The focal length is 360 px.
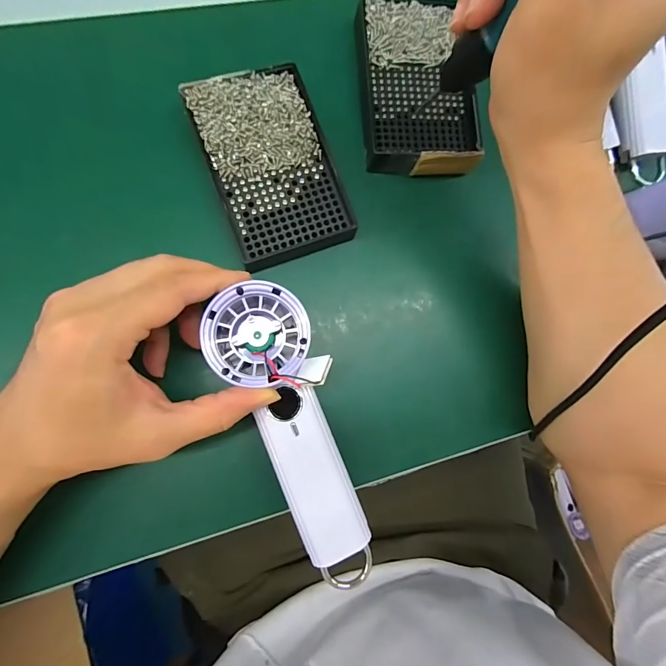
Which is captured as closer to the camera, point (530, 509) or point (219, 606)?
point (219, 606)

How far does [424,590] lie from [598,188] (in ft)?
1.102

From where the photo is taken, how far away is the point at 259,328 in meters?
0.221

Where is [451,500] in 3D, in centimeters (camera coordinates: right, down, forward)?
(13.4, 18.9, 41.0)

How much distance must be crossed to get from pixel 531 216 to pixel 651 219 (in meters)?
0.141

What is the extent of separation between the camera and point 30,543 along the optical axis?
0.717ft

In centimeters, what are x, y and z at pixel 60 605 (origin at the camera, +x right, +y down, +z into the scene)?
(-25.1, 25.1, 33.5)

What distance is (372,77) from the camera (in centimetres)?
28.7

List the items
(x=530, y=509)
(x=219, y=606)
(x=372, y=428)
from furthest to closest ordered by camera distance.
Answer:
(x=530, y=509) → (x=219, y=606) → (x=372, y=428)

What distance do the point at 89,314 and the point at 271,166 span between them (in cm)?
16.8

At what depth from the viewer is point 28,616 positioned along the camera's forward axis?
318 mm

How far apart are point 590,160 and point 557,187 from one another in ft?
0.059

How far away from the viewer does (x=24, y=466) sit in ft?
0.549

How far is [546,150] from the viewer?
7.60 inches

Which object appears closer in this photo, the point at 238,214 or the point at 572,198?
the point at 572,198

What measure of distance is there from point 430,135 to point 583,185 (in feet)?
0.452

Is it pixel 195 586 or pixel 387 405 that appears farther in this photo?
pixel 195 586

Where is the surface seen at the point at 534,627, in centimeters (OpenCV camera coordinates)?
(14.2, 20.7, 25.6)

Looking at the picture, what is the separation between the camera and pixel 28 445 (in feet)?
0.545

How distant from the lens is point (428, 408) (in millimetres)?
295

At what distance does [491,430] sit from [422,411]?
0.056m

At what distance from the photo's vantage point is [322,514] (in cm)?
21.9

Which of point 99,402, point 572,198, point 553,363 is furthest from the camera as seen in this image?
point 553,363
